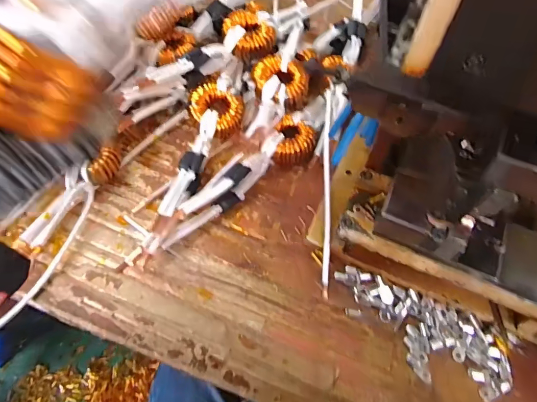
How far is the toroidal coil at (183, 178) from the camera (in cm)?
52.5
